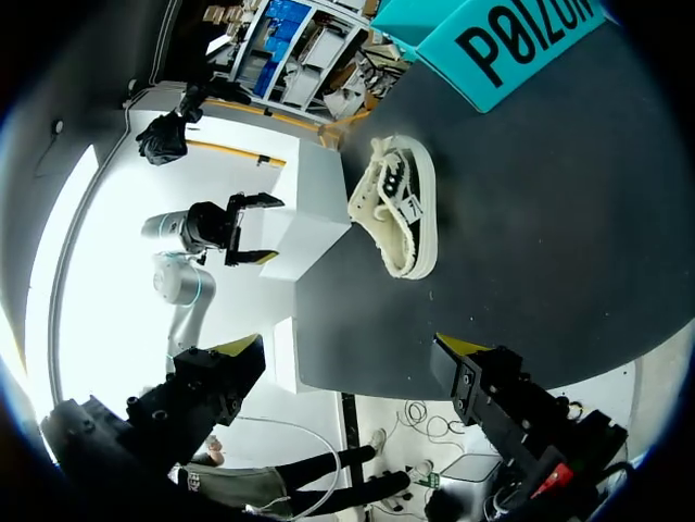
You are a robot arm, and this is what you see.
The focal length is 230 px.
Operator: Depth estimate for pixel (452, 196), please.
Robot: It's roughly 308 mm from the lens.
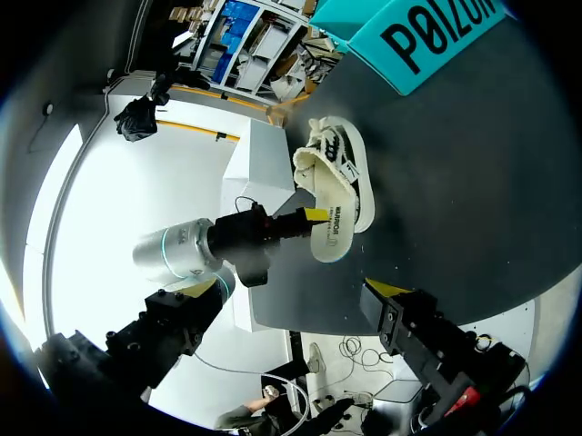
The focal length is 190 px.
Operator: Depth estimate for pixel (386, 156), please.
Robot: It's roughly 300 mm from the lens.
